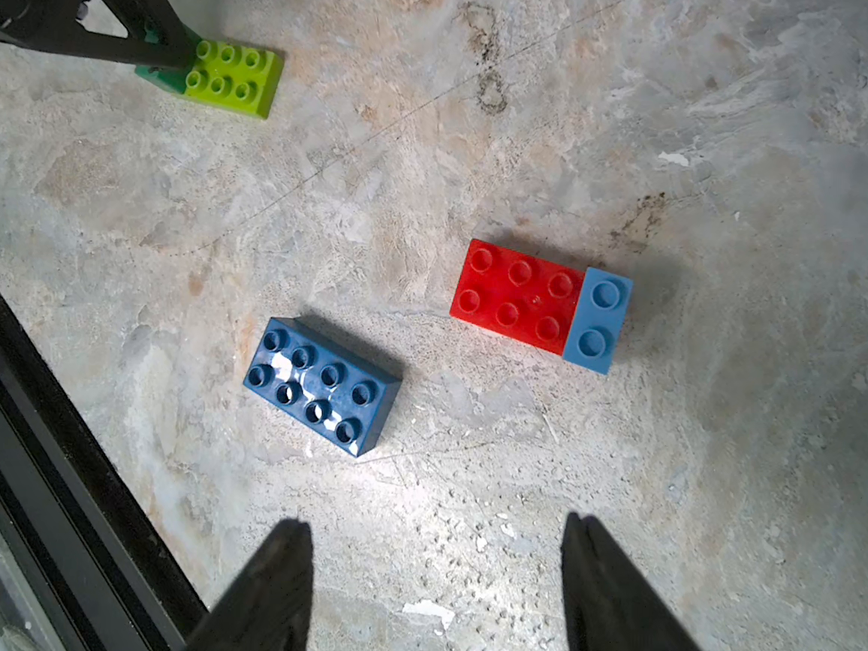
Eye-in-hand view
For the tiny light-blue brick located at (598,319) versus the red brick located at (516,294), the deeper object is the red brick.
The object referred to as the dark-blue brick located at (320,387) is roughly 0.064 meters long.
